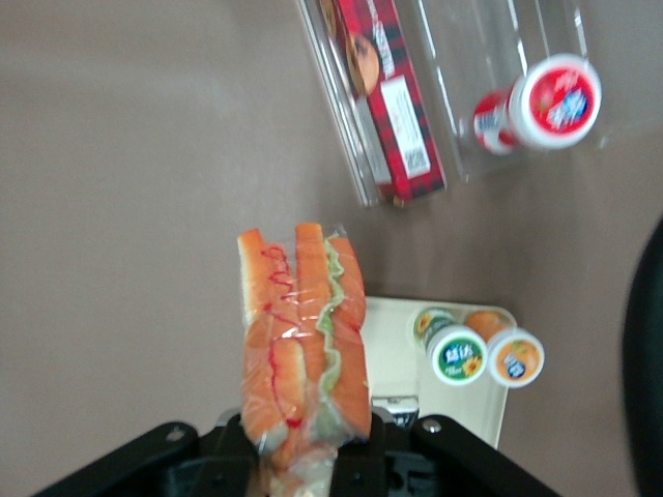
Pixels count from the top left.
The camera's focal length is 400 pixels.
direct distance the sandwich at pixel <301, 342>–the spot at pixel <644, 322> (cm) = 14
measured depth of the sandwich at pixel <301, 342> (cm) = 12
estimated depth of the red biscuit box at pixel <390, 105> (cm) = 31
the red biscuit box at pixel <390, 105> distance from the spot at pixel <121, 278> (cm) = 33
